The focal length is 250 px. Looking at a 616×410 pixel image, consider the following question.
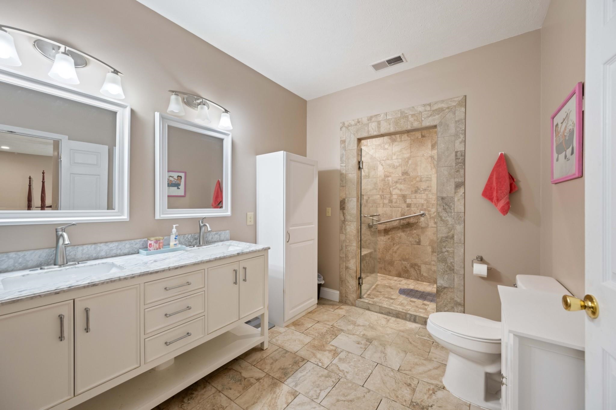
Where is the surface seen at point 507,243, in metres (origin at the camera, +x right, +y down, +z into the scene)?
(1.70, 0.33, 2.16)

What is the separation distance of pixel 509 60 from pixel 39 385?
3612mm

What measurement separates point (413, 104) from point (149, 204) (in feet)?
8.56

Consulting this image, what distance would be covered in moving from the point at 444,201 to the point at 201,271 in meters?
2.19

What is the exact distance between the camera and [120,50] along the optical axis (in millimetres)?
1729

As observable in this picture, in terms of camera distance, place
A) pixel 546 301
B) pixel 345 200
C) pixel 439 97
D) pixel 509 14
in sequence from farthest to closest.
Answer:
1. pixel 345 200
2. pixel 439 97
3. pixel 509 14
4. pixel 546 301

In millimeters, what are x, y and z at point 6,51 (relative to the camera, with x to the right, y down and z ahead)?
(-1516, -770, 1271)

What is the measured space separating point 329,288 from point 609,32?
3026mm

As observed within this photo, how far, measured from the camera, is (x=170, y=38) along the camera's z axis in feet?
6.58

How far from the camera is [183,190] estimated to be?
81.9 inches

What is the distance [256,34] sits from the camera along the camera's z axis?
7.08 feet

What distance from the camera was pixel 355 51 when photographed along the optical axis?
7.84ft

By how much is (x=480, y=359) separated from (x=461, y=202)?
1311mm

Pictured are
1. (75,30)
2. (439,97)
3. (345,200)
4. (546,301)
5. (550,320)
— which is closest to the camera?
(550,320)

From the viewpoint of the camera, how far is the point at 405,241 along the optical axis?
410 cm

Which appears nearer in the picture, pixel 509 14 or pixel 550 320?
pixel 550 320

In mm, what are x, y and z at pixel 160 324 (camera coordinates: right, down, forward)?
(-832, 672, 1425)

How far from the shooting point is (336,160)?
318 centimetres

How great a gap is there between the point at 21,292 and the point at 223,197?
147 centimetres

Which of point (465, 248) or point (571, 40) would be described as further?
point (465, 248)

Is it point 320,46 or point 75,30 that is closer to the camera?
point 75,30

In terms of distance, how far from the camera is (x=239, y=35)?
217cm

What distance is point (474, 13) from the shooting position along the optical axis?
6.27 feet
